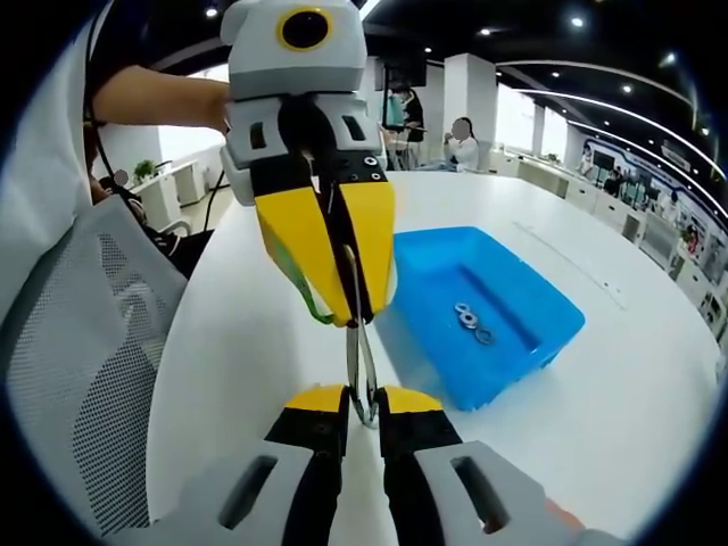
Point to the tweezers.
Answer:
(361, 340)

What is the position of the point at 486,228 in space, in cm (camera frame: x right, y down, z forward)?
(21.4, -9.0, 38.5)

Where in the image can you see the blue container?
[495,373]

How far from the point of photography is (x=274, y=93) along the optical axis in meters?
0.098

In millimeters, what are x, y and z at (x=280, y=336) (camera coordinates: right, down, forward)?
(-73, 49, 192)

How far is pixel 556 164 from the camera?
3.579 metres

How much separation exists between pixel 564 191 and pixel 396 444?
3.970 meters

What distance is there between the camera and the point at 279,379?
0.158 m

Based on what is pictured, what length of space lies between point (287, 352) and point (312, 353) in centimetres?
2.1

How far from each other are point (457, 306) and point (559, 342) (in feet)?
0.355

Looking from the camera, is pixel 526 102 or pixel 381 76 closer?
pixel 381 76

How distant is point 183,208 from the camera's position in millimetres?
3005

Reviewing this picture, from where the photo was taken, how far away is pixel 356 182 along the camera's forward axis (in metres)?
0.087

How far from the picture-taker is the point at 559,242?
359mm

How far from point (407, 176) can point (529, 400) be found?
2.242 ft

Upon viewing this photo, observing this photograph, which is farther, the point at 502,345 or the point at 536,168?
the point at 536,168

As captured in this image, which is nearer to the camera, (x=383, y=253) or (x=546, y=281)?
(x=383, y=253)

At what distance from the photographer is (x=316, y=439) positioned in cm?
6.3

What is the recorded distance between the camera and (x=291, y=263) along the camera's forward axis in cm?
7.4
